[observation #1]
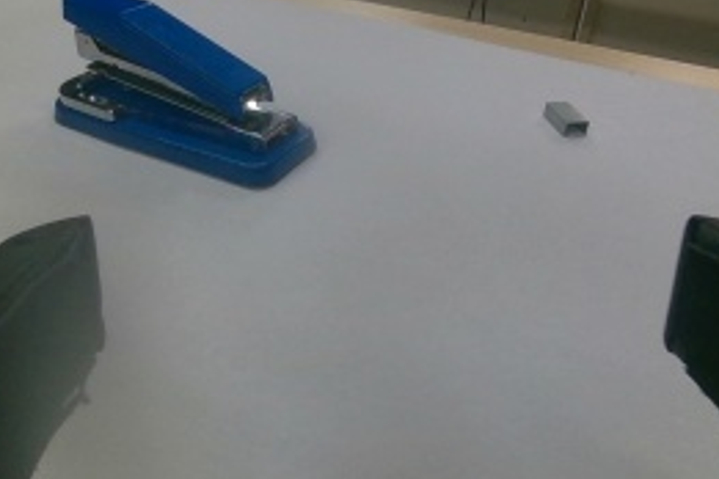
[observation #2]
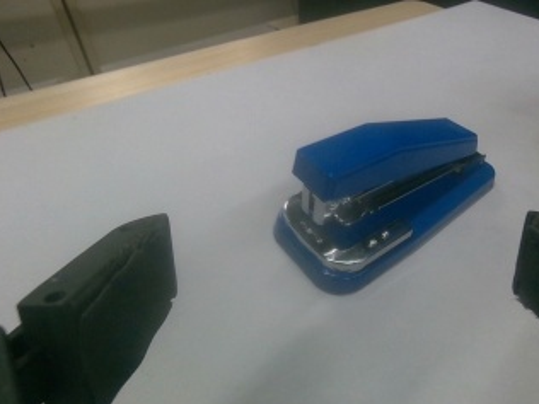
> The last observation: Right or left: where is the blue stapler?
right
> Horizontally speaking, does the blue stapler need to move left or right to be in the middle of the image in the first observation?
right
